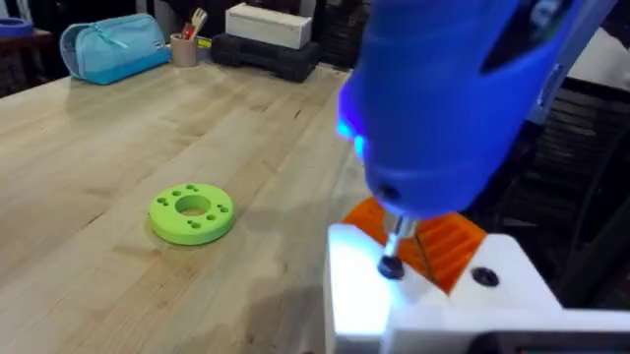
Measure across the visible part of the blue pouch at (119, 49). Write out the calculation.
Real size ≈ 18.8 cm
Edge pixels: (63, 58), (165, 42)
Size in pixels = √((165 - 63)² + (58 - 42)²) = 103 px
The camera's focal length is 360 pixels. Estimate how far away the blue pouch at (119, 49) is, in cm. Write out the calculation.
Distance = focal length · real size / size in pixels = 360 · 18.8 / 103 = 65.7 cm
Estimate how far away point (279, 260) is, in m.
0.370
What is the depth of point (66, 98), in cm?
58.0
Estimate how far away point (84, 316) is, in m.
0.287
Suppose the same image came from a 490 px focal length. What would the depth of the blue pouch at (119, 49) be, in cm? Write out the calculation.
Distance = focal length · real size / size in pixels = 490 · 18.8 / 103 = 89.4 cm
